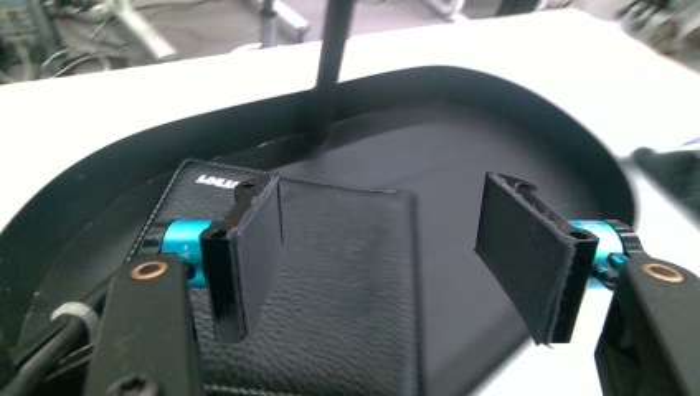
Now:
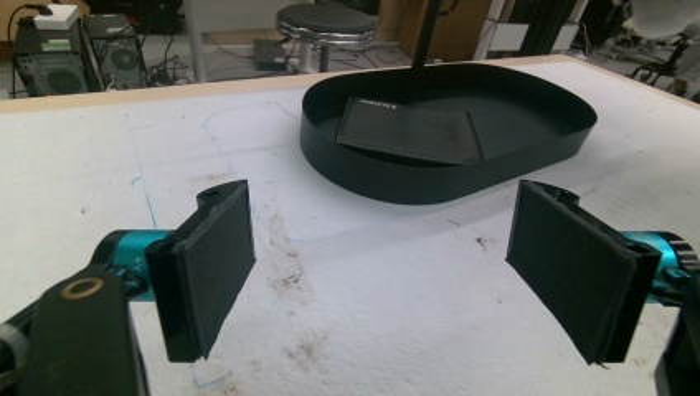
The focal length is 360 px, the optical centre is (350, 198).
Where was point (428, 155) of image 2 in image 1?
[298, 367]
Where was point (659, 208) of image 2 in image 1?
out of view
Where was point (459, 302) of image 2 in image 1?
out of view
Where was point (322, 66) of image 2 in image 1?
out of view
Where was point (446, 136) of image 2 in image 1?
[355, 276]
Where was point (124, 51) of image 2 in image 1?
out of view
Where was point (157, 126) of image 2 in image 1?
out of view
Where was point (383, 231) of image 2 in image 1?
out of view
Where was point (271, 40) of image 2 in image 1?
out of view
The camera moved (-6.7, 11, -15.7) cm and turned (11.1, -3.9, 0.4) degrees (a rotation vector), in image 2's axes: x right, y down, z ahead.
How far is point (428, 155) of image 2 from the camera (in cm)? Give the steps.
Match in image 1: (298, 367)
Lens distortion: small
Corrected for the turn = (298, 367) rotated by (-11.1, 3.9, -0.4) degrees = (320, 460)
Parallax in y = 460 - 155 = 305 px
Pixels from centre = 460 - 198 = 262 px
Depth = (focal length × move down - pixels from centre × move ahead) / parallax = (360 × 11 - 262 × (-15.7)) / 305 = (3960 - (-4113.4)) / 305 = 8073.4 / 305 = 26.5 cm
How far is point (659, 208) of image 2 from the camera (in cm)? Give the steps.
Match in image 1: out of view, so can't triangulate
Estimated depth ≈ 27.8 cm
